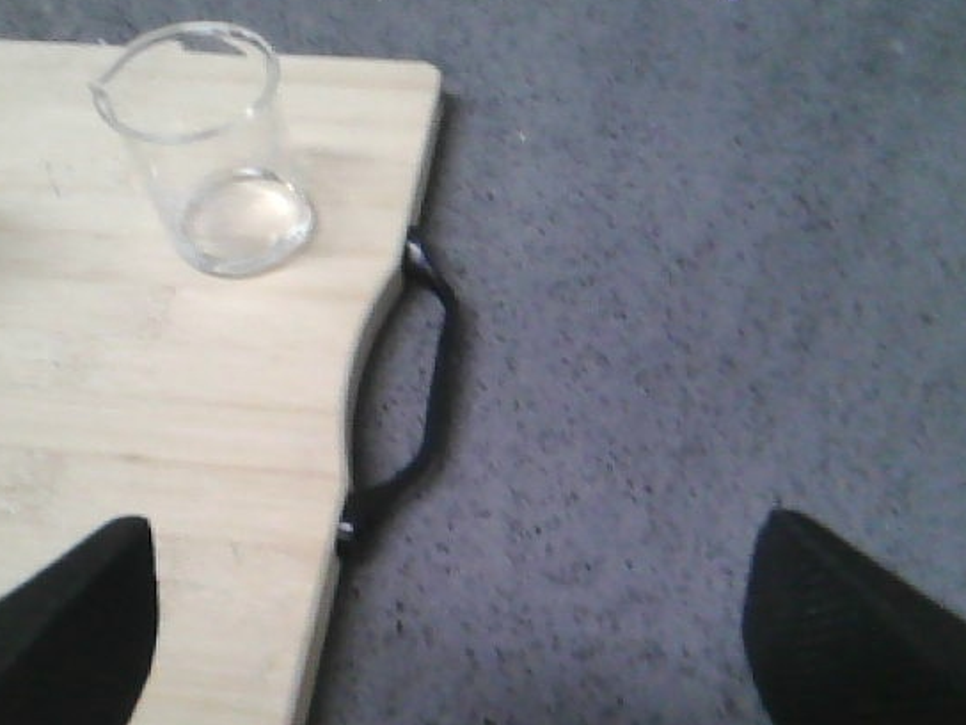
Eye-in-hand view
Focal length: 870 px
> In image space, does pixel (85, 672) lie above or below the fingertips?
Below.
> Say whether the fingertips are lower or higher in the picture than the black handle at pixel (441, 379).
Lower.
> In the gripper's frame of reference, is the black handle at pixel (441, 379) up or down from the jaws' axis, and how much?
Down by 2.9 cm.
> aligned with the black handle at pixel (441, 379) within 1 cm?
No.
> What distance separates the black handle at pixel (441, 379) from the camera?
25.2 cm.
